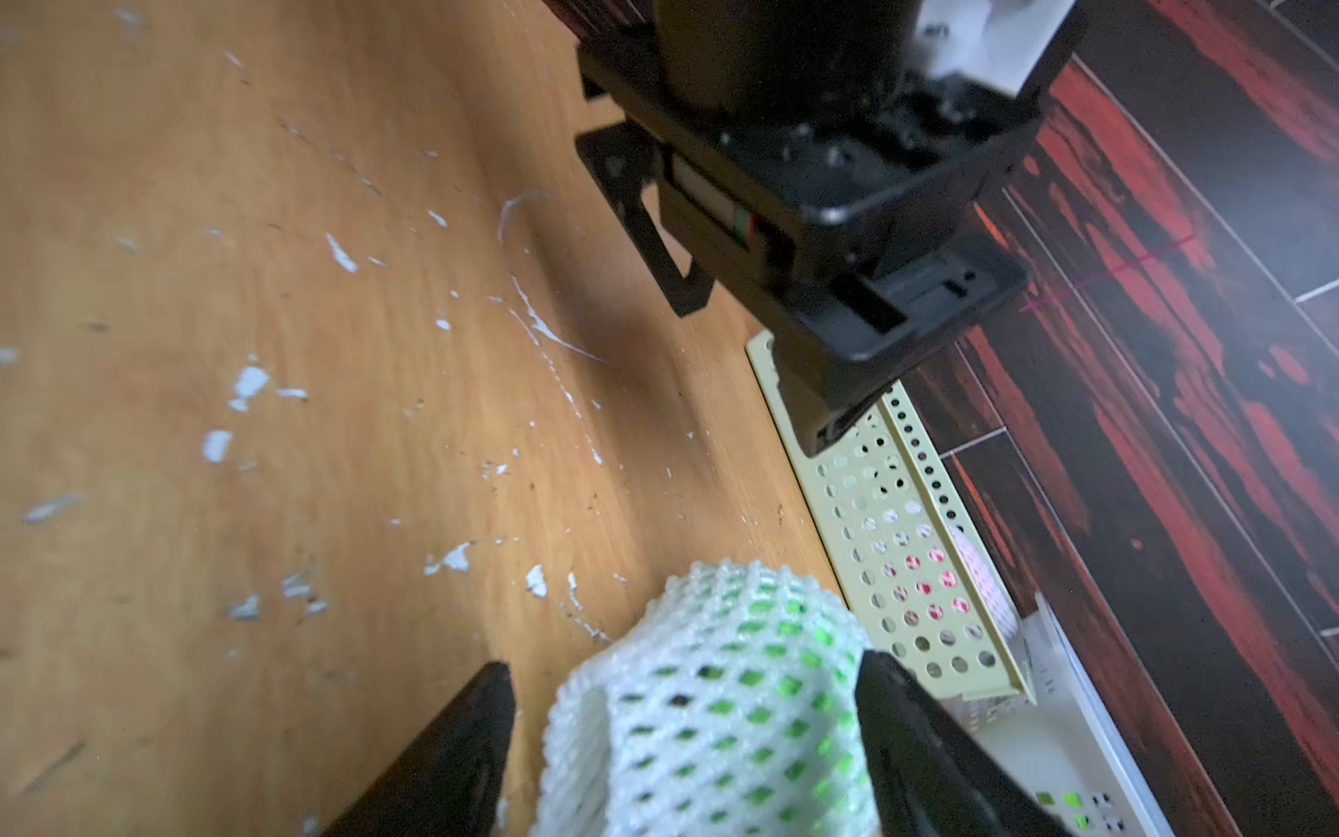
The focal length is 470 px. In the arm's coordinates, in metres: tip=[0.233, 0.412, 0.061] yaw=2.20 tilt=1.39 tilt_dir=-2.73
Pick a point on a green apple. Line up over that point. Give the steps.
Green apple: pixel (754, 718)
Going straight down, the gripper lands at: (639, 694)
Gap right in the picture ≈ 0.019 m
Gap up in the picture ≈ -0.003 m
Picture right, in the arm's axes = (cos(yaw), sin(yaw)) = (cos(2.20), sin(2.20)) = (-0.589, 0.808)
Picture up, in the arm's axes = (-sin(yaw), cos(yaw)) = (-0.808, -0.589)
Move = gap right × picture right + gap up × picture up = 0.019 × (-0.589, 0.808) + (-0.003) × (-0.808, -0.589) = (-0.009, 0.017) m
Target = tip + move = (0.233, 0.412) + (-0.009, 0.017) = (0.224, 0.429) m
Length of the move = √((-0.009)² + 0.017²) = 0.019 m
Lined up to begin with (within 0.02 m)? 0.019 < 0.02, so yes
